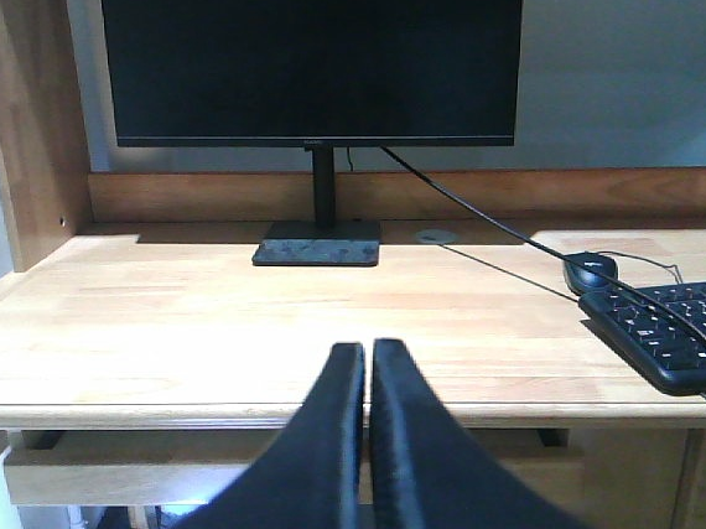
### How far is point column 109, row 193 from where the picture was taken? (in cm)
102.5 cm.

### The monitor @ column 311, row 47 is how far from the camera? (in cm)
81.5 cm.

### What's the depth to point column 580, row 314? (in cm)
70.8 cm.

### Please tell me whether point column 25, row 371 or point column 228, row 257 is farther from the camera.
Point column 228, row 257.

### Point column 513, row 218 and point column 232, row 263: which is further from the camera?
Point column 513, row 218.

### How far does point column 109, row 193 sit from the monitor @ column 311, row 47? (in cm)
44.2 cm.

